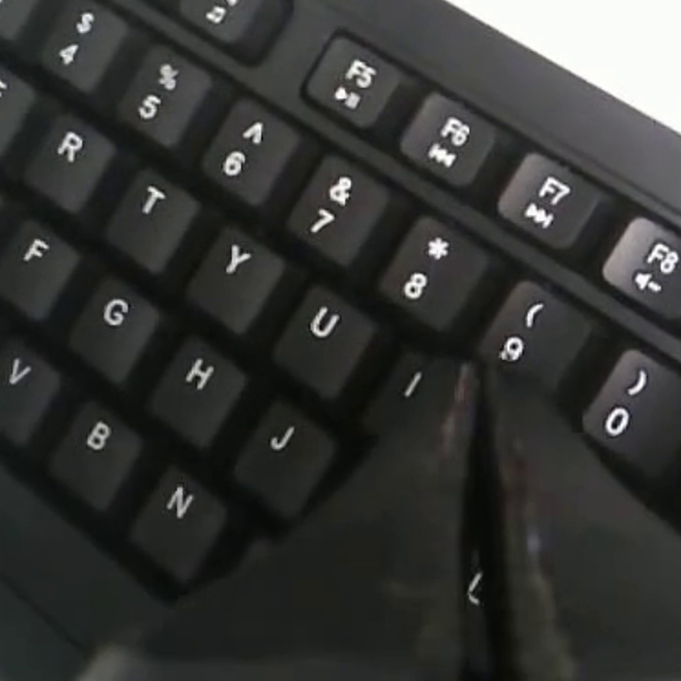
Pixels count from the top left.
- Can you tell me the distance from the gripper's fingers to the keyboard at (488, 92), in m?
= 0.062
